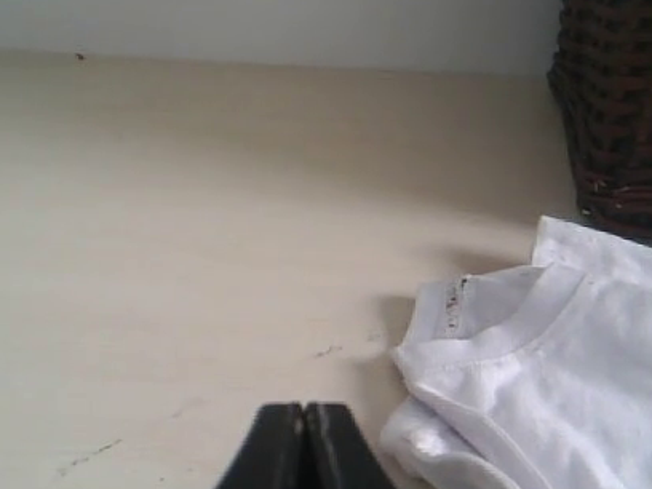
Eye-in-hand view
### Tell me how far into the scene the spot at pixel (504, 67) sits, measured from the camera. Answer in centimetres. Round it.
67 centimetres.

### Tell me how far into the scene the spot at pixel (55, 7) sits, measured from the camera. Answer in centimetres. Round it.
67 centimetres.

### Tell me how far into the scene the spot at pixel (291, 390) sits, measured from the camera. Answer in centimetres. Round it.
36 centimetres.

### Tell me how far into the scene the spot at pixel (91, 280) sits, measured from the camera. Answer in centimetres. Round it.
43 centimetres.

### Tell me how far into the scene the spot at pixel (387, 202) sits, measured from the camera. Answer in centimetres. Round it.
50 centimetres.

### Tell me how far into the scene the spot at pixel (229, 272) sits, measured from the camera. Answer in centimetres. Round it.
43 centimetres.

